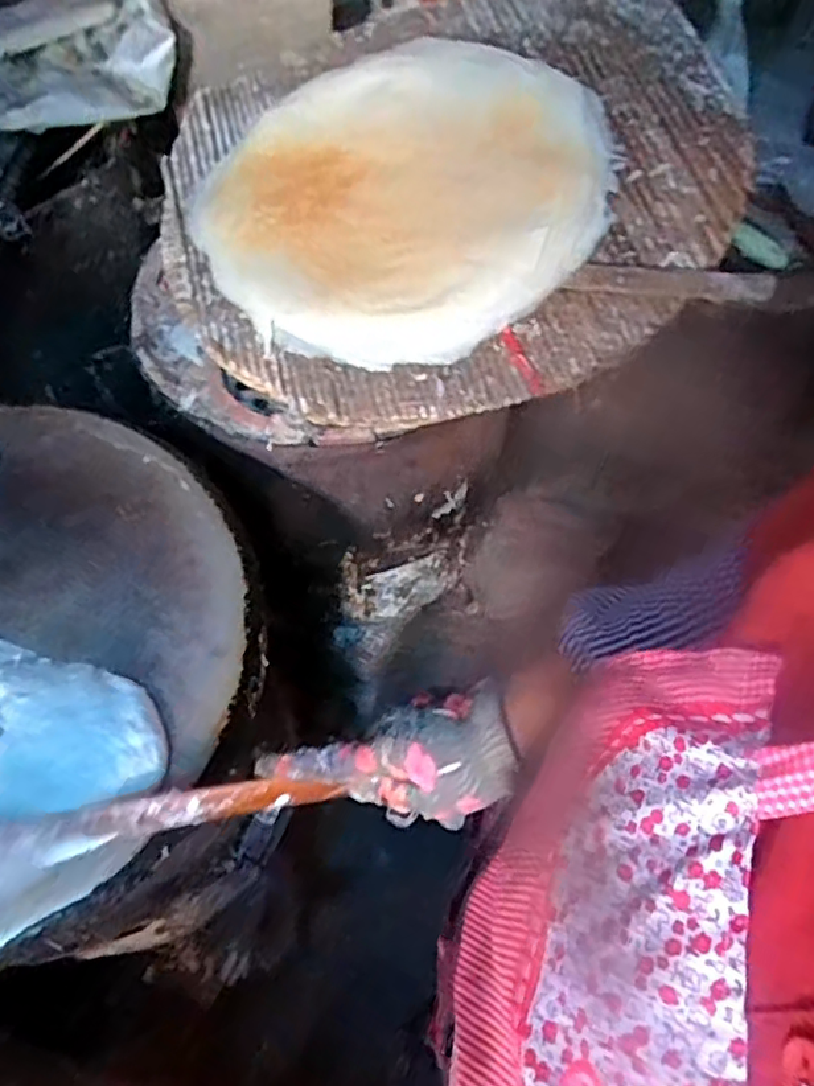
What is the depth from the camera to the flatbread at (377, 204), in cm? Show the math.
Edges: (186, 212), (612, 212)
True size parallel to the image plane ~ 36.8 cm
Apparent size = 612 - 186 = 426 px
Focal length ~ 750 px
Distance = focal length * true size / apparent size = 750 * 36.8 / 426 = 64.8 cm
